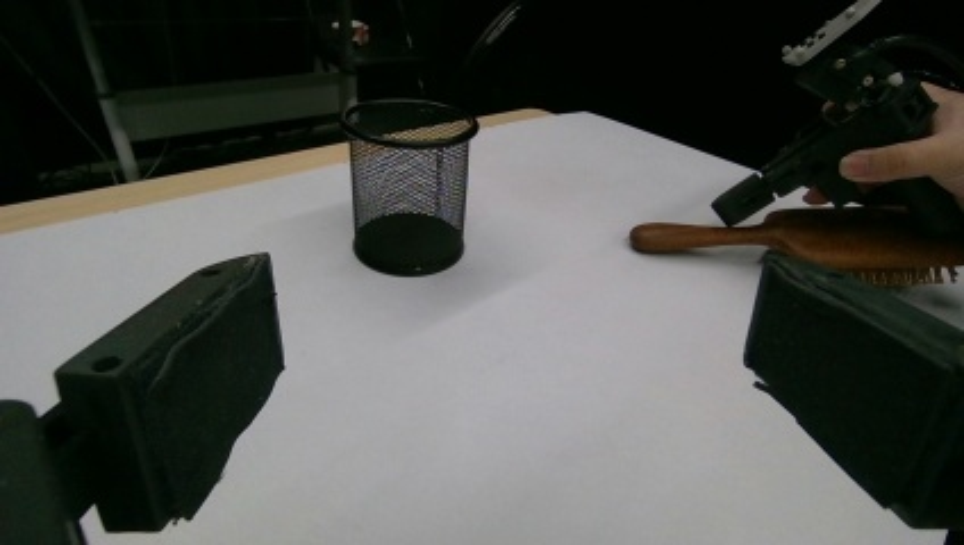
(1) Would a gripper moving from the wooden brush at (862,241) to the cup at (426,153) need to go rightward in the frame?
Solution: no
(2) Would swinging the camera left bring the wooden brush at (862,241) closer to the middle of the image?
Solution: no
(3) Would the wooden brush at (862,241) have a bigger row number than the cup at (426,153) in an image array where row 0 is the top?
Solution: yes
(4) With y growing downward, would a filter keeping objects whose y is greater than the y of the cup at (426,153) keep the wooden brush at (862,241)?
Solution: yes
